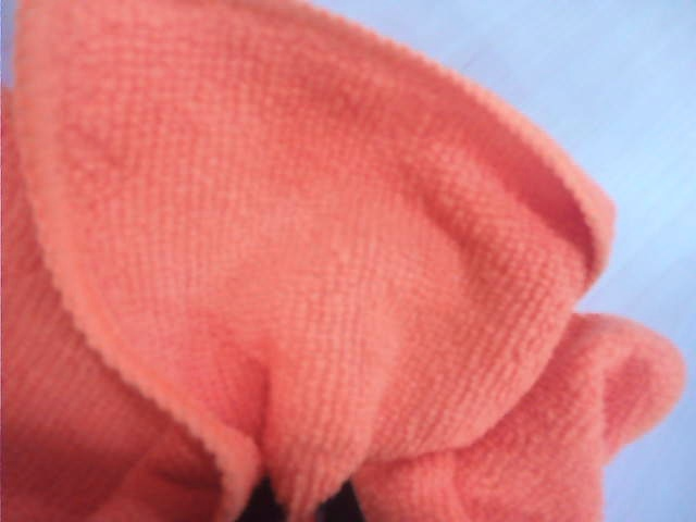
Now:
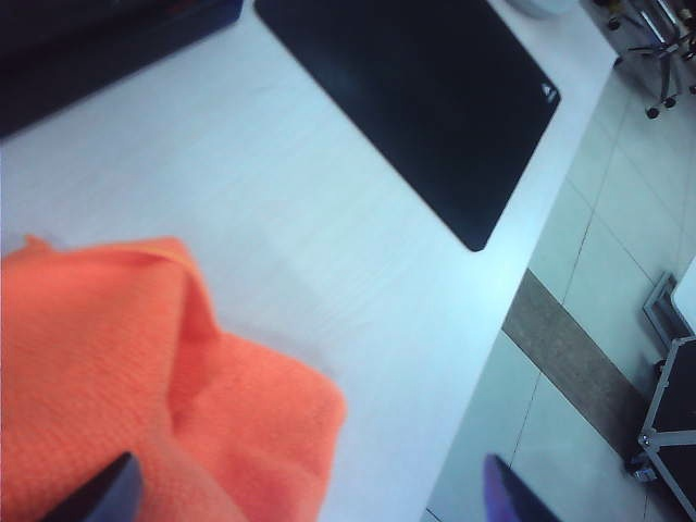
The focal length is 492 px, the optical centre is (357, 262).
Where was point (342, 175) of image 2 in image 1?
out of view
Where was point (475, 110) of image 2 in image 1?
out of view
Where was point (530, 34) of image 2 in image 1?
out of view
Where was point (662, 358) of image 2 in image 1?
out of view
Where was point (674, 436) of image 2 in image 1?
out of view
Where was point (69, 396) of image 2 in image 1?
moved
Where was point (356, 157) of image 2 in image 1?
out of view
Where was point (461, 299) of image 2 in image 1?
out of view
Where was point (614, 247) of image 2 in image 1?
out of view
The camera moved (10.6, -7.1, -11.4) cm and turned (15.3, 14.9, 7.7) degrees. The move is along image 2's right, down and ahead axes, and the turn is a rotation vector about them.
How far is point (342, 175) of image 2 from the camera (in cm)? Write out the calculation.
In image 1: out of view, so can't triangulate
Depth ≈ 36.8 cm
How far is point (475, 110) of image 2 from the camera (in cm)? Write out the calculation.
In image 1: out of view, so can't triangulate
Depth ≈ 50.0 cm
